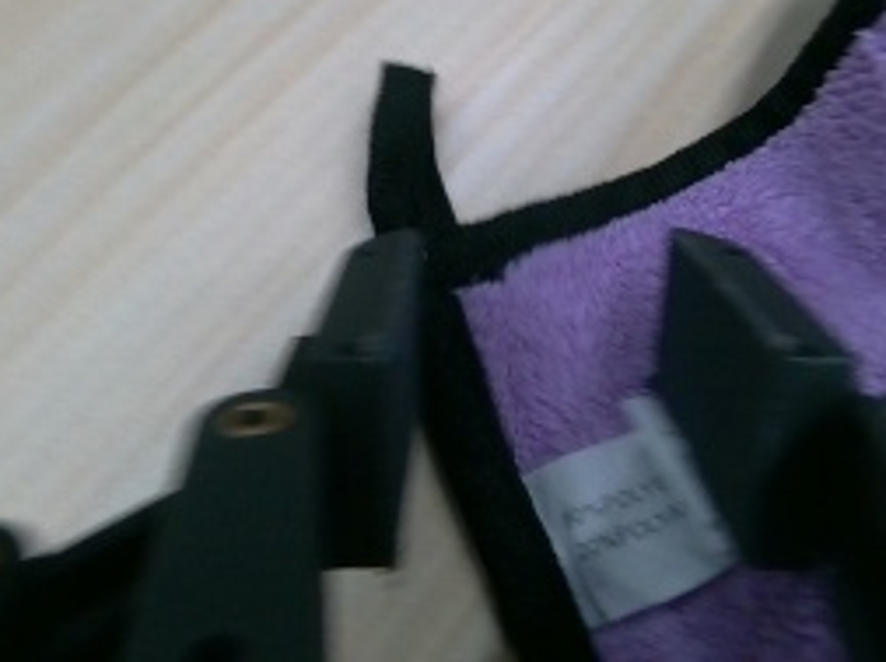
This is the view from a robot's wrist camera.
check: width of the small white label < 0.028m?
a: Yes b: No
a

